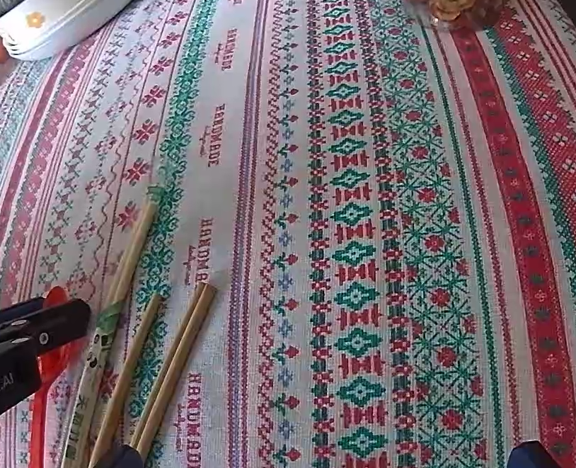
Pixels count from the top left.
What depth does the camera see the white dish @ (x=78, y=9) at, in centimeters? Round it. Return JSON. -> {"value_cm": 30}
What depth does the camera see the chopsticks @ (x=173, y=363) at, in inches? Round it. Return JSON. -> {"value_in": 7}
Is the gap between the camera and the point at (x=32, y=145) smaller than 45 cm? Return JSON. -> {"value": true}
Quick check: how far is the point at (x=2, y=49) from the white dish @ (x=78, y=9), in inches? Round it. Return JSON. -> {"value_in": 7}
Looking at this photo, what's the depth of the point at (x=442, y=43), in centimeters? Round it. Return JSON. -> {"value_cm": 21}
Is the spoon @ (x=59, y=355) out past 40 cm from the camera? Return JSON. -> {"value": false}
